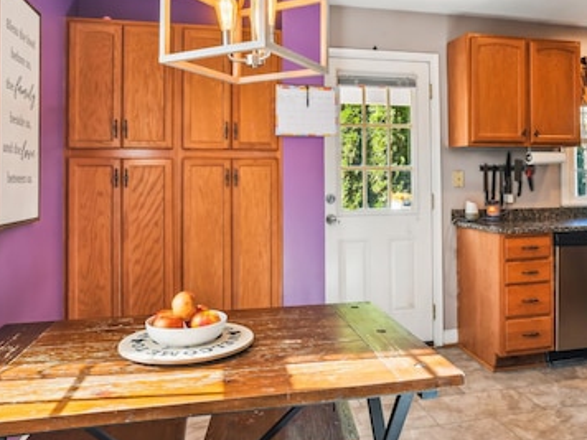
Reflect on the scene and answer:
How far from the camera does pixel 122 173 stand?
327cm

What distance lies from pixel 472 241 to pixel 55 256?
8.58ft

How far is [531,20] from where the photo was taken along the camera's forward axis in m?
3.87

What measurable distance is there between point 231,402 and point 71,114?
2.52 meters

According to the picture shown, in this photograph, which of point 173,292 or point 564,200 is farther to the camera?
point 564,200

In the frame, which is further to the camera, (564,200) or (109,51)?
(564,200)

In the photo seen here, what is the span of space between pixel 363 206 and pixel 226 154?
3.39 ft

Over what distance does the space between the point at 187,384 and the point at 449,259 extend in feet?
9.57

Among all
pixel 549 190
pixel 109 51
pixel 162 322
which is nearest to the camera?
pixel 162 322

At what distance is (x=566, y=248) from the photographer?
329cm

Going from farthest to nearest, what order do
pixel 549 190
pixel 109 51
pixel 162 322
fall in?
pixel 549 190, pixel 109 51, pixel 162 322

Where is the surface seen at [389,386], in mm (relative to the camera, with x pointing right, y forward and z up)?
(231, 1251, -392)

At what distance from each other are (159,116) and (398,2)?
1772mm

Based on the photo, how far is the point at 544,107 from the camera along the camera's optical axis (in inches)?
143

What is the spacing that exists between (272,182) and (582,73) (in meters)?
2.62

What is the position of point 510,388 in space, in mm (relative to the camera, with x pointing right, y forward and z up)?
(1298, 3090, -1001)

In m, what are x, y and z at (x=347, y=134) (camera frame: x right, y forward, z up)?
(0.39, 3.69, 0.61)

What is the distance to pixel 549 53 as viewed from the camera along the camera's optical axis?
11.9 feet

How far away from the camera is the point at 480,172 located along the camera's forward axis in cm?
389

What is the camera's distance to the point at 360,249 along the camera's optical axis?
146 inches

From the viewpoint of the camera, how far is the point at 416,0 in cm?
349

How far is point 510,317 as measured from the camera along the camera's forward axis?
3.30m

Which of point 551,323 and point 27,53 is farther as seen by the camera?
point 551,323
